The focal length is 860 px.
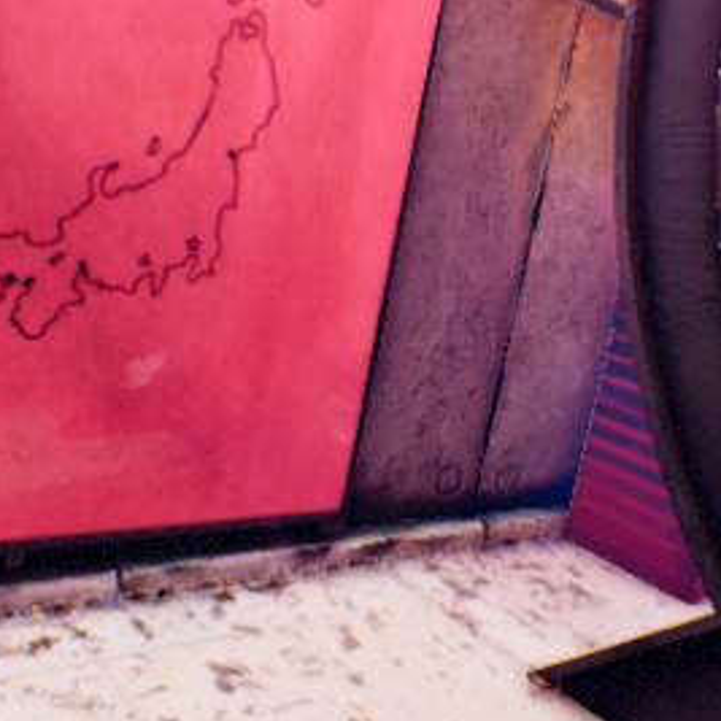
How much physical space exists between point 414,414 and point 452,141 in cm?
135

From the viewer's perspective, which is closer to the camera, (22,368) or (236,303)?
(22,368)

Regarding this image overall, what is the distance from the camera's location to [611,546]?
476cm

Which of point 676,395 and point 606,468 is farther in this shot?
point 606,468

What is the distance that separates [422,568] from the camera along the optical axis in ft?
14.0

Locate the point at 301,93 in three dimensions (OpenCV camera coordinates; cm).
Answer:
(-21, -104, 337)

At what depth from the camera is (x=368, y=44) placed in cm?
348

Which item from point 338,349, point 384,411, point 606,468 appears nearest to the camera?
point 338,349

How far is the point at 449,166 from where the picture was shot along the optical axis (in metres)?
4.05

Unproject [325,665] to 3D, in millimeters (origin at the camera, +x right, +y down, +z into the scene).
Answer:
(-112, 1130, 3275)

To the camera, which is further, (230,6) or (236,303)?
(236,303)

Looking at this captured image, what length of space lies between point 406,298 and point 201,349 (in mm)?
1112

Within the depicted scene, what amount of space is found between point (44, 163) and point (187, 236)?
54cm

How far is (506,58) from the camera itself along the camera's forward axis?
13.4 ft

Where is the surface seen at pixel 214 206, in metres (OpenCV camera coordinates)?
(-0.52, -0.58, 3.30)

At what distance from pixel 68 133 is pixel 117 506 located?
137 cm

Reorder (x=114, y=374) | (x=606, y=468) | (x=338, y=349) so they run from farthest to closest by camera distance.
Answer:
(x=606, y=468) > (x=338, y=349) > (x=114, y=374)

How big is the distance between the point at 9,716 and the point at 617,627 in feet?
8.41

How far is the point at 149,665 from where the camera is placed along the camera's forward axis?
311 centimetres

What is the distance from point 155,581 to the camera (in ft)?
11.7

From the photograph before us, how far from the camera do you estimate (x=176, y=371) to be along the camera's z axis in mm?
3389

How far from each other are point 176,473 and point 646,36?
2.47 meters

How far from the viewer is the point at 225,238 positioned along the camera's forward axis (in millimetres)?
3356
